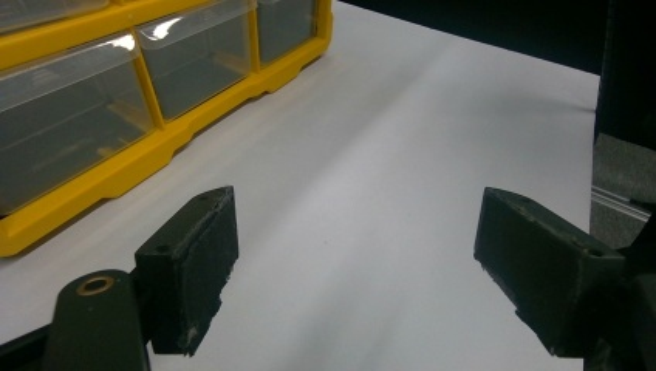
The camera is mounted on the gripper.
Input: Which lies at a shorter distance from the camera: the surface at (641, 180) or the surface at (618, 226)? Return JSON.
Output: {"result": "surface at (618, 226)"}
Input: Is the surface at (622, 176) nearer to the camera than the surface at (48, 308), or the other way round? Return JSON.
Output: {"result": "surface at (48, 308)"}
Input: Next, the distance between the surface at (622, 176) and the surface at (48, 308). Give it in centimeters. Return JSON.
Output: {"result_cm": 180}
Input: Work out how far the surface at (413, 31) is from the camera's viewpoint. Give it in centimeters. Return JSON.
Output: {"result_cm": 53}
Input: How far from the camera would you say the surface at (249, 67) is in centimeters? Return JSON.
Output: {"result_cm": 34}
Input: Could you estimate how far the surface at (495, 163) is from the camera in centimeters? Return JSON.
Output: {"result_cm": 32}
